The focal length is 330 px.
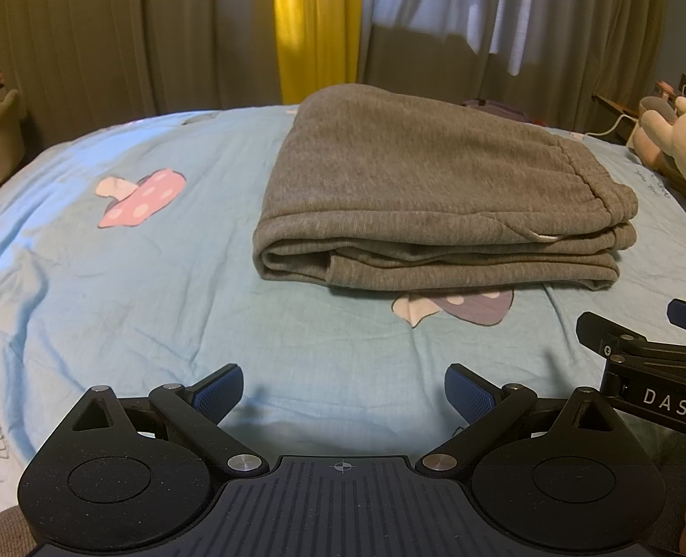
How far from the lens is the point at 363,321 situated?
8.96 inches

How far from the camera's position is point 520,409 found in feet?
0.246

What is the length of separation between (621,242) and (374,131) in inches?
10.45

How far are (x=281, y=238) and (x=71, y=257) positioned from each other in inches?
9.44

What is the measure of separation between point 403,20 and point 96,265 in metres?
1.197

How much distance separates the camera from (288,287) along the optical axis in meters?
0.240

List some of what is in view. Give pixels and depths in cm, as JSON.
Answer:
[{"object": "light blue bedsheet", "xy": [142, 295], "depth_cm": 22.4}]

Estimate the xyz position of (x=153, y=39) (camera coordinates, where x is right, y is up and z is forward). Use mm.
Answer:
(-646, 829, 777)

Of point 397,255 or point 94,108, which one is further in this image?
point 94,108

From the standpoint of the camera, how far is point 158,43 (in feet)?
2.595

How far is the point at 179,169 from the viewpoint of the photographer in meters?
0.340

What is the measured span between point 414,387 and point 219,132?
0.403m

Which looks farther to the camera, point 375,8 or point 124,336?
point 375,8

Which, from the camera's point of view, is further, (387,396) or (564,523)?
(387,396)

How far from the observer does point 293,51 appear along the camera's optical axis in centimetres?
96.6

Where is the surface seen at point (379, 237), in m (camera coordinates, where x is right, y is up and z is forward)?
(0.024, 0.027, 0.213)

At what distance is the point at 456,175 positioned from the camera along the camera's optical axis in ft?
0.896

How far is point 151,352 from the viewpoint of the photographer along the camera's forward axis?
194 millimetres
